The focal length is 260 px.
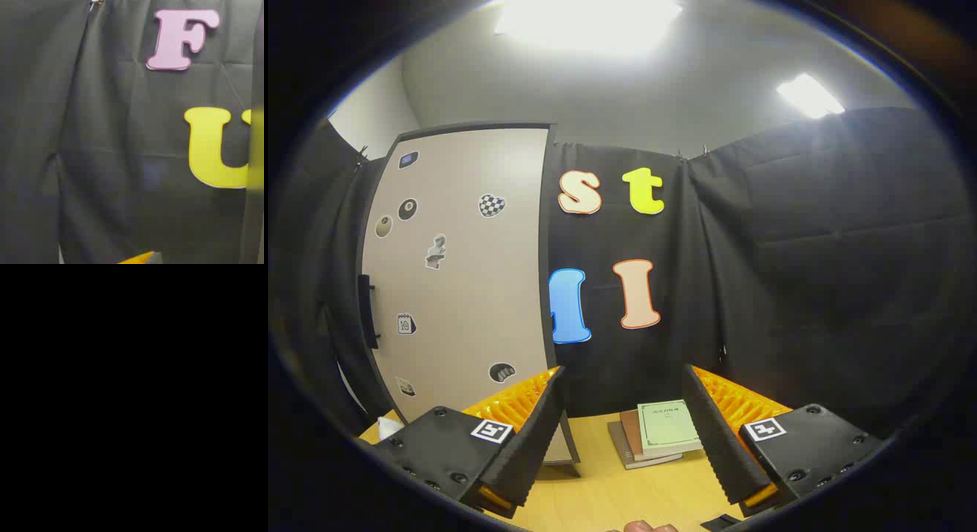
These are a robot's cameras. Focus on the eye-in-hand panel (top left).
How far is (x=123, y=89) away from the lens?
1.031 m

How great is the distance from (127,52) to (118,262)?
102.0 centimetres

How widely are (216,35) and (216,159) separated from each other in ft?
1.964

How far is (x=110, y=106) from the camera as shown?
103.3cm

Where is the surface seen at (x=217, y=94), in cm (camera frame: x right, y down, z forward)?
(32.0, -16.4, 90.5)

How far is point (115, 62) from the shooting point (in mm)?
1074

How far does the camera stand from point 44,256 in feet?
2.947

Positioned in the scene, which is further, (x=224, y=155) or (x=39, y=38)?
(x=39, y=38)

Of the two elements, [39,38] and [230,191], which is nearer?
[230,191]

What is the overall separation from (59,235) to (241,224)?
2.523ft

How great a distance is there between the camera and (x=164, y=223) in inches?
35.61

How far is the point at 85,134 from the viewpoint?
1.041 m

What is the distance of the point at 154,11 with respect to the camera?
1082 mm

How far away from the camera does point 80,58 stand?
1.128 m

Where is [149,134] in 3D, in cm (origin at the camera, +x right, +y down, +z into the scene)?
(6.7, 1.2, 96.1)

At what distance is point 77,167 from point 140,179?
277mm

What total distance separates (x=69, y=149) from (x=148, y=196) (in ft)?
1.288

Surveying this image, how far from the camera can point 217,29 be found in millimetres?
963

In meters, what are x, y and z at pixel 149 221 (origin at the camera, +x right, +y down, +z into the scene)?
(0.046, 0.390, 0.924)

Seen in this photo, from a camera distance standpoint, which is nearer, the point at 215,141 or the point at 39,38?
the point at 215,141

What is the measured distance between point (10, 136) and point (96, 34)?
2.150ft
